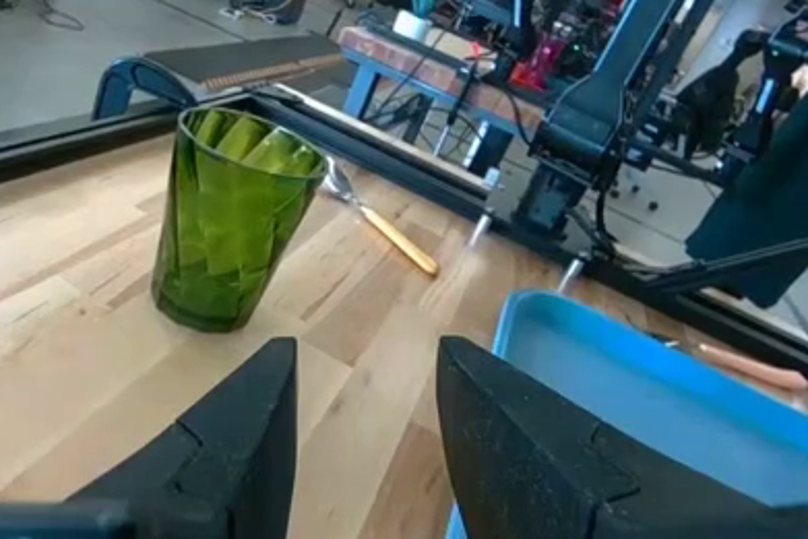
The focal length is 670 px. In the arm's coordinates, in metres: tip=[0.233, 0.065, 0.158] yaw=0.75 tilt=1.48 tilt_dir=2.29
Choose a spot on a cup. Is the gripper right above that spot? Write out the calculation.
Cup: at (234, 224)
Spot straight below the gripper: below the image
Error right in the image ≈ -0.027 m
Error up in the image ≈ 0.249 m
Image right, in the arm's axes = (cos(yaw), sin(yaw)) = (cos(0.75), sin(0.75)) = (0.732, 0.682)
Image up, in the arm's axes = (-sin(yaw), cos(yaw)) = (-0.682, 0.732)
Move = error right × image right + error up × image up = -0.027 × (0.732, 0.682) + 0.249 × (-0.682, 0.732) = (-0.190, 0.164) m
Target = tip + move = (0.233, 0.065) + (-0.190, 0.164) = (0.043, 0.229) m
Length of the move = √((-0.190)² + 0.164²) = 0.251 m
Lined up (within 0.02 m)? 0.251 ≥ 0.02, so no
